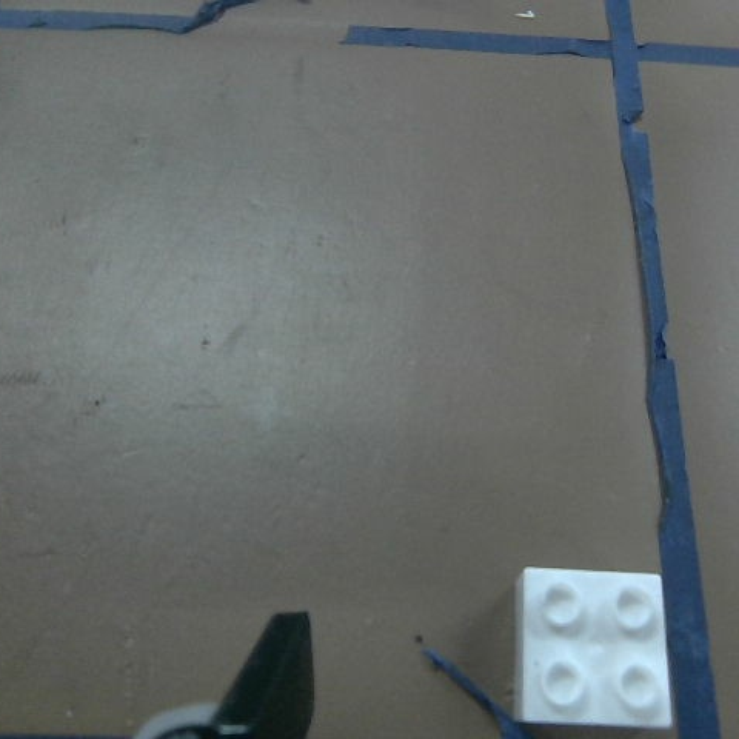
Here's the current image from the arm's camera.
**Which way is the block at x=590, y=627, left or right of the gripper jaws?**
right

